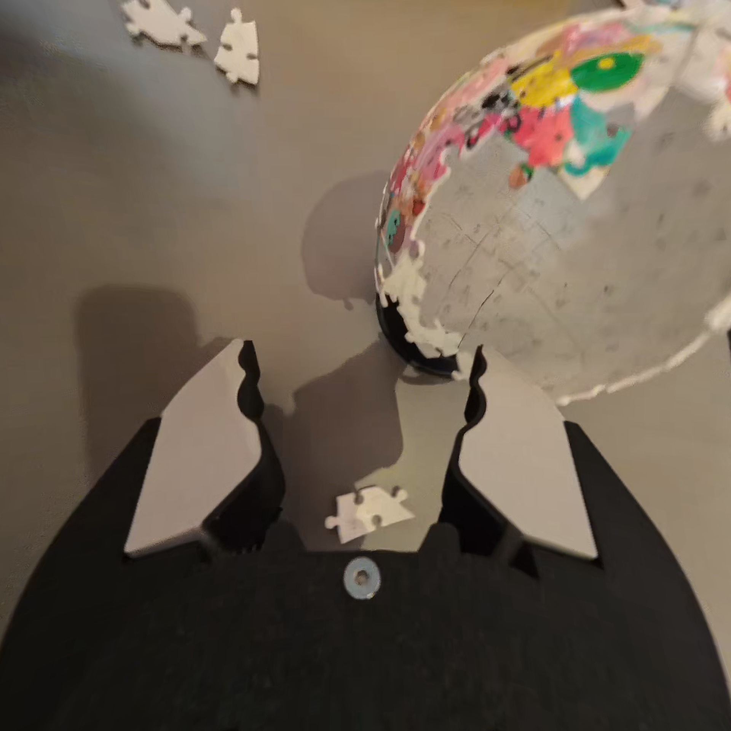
Query: what is distance of pixel (698,155) to the camera
[1] 36 millimeters
[2] 65 millimeters
[3] 116 millimeters
[4] 20 millimeters
Result: [2] 65 millimeters
Query: farther from camera: pixel (208,210) or pixel (476,34)?
[1] pixel (208,210)
[2] pixel (476,34)
Result: [2] pixel (476,34)
Query: does pixel (112,398) sit closer to the lens than pixel (377,211) does
[1] No
[2] Yes
Result: [2] Yes
